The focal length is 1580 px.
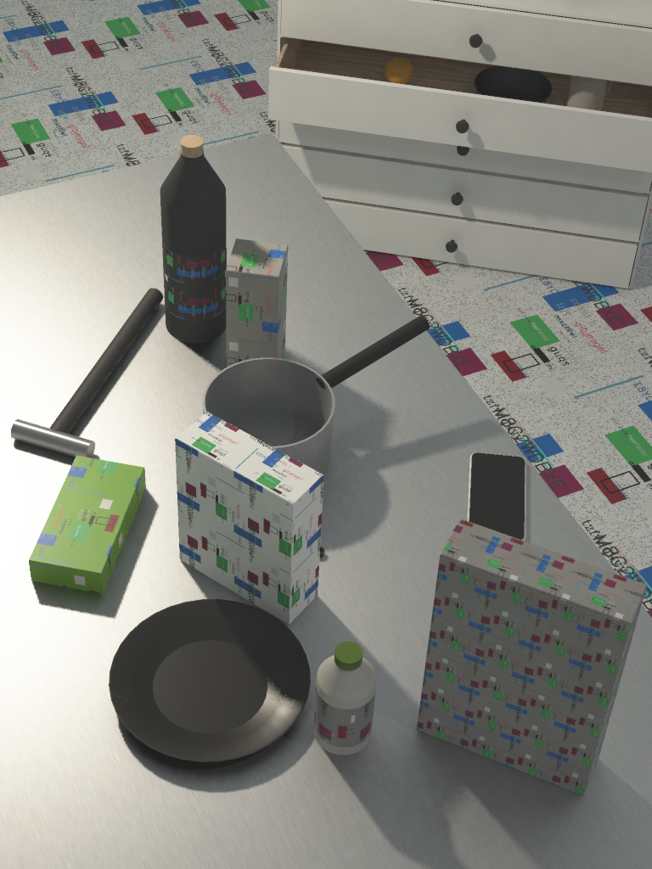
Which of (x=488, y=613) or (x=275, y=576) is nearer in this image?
(x=488, y=613)

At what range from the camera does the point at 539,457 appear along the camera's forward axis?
3.242 meters

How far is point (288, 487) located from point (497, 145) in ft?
5.682

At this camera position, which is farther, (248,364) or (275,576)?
(248,364)

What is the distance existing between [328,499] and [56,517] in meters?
0.349

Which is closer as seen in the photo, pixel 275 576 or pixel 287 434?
pixel 275 576

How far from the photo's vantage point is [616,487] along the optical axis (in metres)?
3.189

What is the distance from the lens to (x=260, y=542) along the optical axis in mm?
1820

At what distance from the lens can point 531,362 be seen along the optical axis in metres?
3.452

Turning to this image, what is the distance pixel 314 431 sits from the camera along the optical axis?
2.117 metres

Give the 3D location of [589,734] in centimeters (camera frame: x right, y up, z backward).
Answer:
(27.7, -31.5, -165.5)

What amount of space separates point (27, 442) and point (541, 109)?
61.81 inches

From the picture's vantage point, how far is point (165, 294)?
221.2 cm

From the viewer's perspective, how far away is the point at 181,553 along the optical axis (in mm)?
1940

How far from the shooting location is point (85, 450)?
6.723ft

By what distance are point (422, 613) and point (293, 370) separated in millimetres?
387

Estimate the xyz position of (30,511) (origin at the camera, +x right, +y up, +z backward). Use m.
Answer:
(-0.375, -0.097, -1.999)
